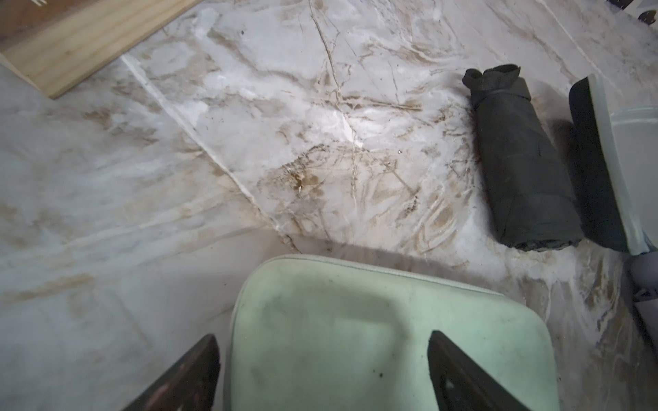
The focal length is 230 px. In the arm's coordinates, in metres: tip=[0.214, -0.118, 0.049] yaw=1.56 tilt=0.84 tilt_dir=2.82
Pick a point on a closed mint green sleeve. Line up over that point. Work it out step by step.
Closed mint green sleeve: pixel (374, 337)
Spot straight below the gripper: (325, 344)
Error right in the image ≈ 0.020 m
Error up in the image ≈ 0.002 m
Image right, in the arm's axes = (cos(yaw), sin(yaw)) = (cos(1.56), sin(1.56)) = (0.011, 1.000)
Image up, in the arm's axes = (-sin(yaw), cos(yaw)) = (-1.000, 0.011)
Move = error right * image right + error up * image up = 0.020 * (0.011, 1.000) + 0.002 * (-1.000, 0.011) = (-0.002, 0.020) m
Goal = tip + move = (0.214, -0.118) + (-0.002, 0.020) = (0.212, -0.098) m
Length of the move = sqrt((-0.002)^2 + 0.020^2) = 0.02010 m
Lined up before moving (within 0.02 m)? 0.02010 >= 0.02, so no
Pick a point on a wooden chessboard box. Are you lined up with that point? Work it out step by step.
Wooden chessboard box: pixel (71, 43)
Spot straight below the gripper: (325, 344)
Error right in the image ≈ -0.130 m
Error up in the image ≈ 0.136 m
Image right, in the arm's axes = (cos(yaw), sin(yaw)) = (cos(1.56), sin(1.56)) = (0.011, 1.000)
Image up, in the arm's axes = (-sin(yaw), cos(yaw)) = (-1.000, 0.011)
Move = error right * image right + error up * image up = -0.130 * (0.011, 1.000) + 0.136 * (-1.000, 0.011) = (-0.137, -0.129) m
Goal = tip + move = (0.214, -0.118) + (-0.137, -0.129) = (0.077, -0.247) m
Length of the move = sqrt((-0.137)^2 + (-0.129)^2) = 0.188 m
Lined up (within 0.02 m)? 0.188 >= 0.02, so no
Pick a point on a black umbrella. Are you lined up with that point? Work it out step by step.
Black umbrella: pixel (516, 166)
Spot straight below the gripper: (325, 344)
Error right in the image ≈ 0.160 m
Error up in the image ≈ 0.107 m
Image right, in the arm's axes = (cos(yaw), sin(yaw)) = (cos(1.56), sin(1.56)) = (0.011, 1.000)
Image up, in the arm's axes = (-sin(yaw), cos(yaw)) = (-1.000, 0.011)
Move = error right * image right + error up * image up = 0.160 * (0.011, 1.000) + 0.107 * (-1.000, 0.011) = (-0.105, 0.161) m
Goal = tip + move = (0.214, -0.118) + (-0.105, 0.161) = (0.109, 0.043) m
Length of the move = sqrt((-0.105)^2 + 0.161^2) = 0.192 m
Lined up (within 0.02 m)? 0.192 >= 0.02, so no
